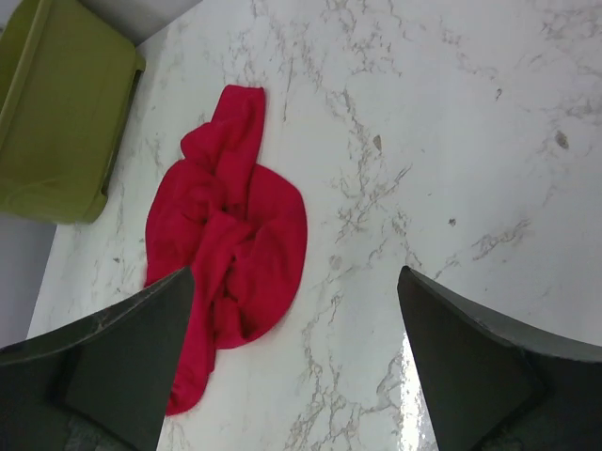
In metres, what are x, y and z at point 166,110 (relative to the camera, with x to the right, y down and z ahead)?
(-0.202, -0.177, 0.559)

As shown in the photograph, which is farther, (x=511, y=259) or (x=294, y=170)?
(x=294, y=170)

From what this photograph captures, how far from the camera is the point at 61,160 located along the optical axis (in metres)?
0.544

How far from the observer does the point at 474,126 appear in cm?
26.0

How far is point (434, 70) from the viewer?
0.291 m

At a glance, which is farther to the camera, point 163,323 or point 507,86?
point 507,86

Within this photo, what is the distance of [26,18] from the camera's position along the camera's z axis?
2.188ft

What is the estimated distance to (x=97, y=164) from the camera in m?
0.589

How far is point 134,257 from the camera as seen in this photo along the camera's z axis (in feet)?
1.663

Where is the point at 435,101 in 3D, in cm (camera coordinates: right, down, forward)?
(10.6, -9.7, 28.4)

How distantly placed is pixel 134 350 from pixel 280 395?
234mm

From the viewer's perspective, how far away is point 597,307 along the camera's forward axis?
0.194 metres

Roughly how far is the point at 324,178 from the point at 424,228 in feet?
0.349

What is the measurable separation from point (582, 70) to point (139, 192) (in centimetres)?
52.5

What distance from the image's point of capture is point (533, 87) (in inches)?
9.51

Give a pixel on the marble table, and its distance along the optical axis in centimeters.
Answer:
[452, 141], 26.7 centimeters

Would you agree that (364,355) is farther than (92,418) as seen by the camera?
Yes

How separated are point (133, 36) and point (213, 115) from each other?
1.238 ft
